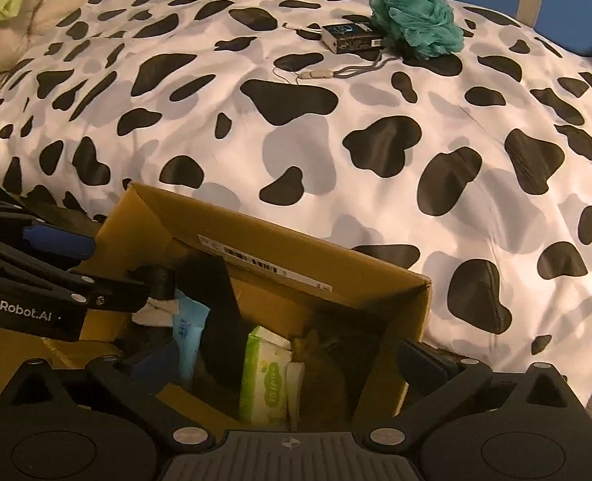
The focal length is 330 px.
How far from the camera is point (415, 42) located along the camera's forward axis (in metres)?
0.327

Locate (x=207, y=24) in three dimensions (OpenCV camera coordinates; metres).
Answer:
(-0.132, -0.330, 0.422)

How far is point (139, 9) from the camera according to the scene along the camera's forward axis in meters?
0.553

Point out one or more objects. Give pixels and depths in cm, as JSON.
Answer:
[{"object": "black cloth", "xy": [218, 307], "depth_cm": 29.8}, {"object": "green wipes pack", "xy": [265, 373], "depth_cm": 28.7}, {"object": "open cardboard box", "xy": [410, 307], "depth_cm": 22.1}, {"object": "teal bath pouf", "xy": [418, 15], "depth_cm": 31.5}, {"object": "cow-print duvet", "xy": [384, 150], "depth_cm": 28.2}, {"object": "small black box", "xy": [350, 36], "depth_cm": 36.3}]

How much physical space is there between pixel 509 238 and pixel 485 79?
0.218 meters

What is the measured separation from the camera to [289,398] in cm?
28.7

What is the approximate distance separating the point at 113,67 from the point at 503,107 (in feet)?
1.672

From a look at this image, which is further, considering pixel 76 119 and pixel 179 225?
pixel 76 119

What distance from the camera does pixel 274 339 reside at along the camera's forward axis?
313mm

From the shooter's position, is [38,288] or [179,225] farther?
[179,225]

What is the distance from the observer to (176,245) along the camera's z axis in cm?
33.1

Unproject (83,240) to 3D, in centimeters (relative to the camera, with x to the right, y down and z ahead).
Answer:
(-14.7, -0.2, 20.0)

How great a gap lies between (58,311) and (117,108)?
0.338 meters

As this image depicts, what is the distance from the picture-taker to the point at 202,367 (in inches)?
12.04

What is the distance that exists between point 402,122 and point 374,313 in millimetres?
177

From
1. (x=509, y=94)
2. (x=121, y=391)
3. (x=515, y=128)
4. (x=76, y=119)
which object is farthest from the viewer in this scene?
(x=76, y=119)

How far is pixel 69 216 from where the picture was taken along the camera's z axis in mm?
419

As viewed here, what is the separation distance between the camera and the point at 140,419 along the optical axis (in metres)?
0.058
